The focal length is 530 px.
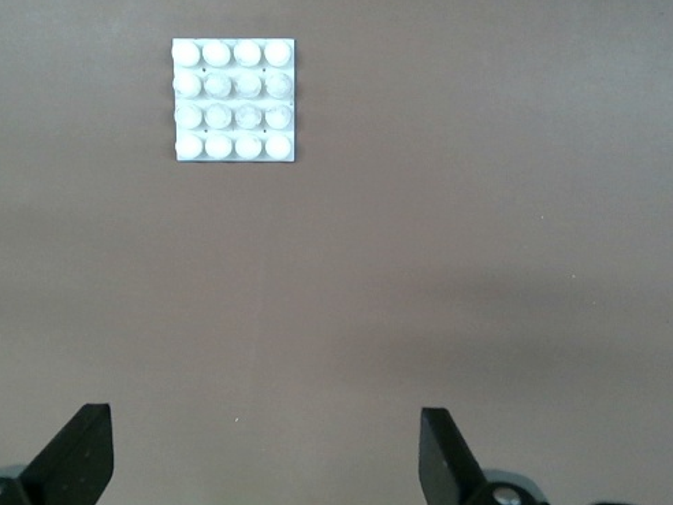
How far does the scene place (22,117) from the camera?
549 millimetres

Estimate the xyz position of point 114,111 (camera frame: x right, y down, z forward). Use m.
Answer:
(-0.241, -0.153, 0.553)

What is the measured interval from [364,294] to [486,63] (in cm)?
28.4

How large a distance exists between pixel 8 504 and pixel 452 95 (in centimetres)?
54.6

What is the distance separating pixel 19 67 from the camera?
53.7cm

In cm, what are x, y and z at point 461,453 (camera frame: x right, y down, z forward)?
(2.8, 4.6, 12.5)

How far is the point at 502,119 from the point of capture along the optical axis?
57.4 centimetres

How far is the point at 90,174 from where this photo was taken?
1.859 feet

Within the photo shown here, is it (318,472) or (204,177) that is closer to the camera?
(204,177)

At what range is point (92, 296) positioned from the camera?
0.598 m

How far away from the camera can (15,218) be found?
57.3 cm

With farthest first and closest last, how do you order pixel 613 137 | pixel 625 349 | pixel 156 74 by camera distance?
pixel 625 349
pixel 613 137
pixel 156 74

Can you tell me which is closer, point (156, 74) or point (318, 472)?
point (156, 74)

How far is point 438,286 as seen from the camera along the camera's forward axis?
2.010ft

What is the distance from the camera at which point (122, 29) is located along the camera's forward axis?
534mm

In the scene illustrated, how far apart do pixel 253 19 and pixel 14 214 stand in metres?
0.344

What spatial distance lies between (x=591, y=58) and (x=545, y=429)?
428mm

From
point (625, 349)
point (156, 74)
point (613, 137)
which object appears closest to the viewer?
point (156, 74)

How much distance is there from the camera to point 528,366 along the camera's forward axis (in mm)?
639

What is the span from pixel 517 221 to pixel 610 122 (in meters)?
0.143

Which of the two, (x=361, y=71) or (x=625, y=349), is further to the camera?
(x=625, y=349)

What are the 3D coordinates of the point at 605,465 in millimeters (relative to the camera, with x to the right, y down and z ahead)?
(326, 259, 672)

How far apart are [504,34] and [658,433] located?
0.504m
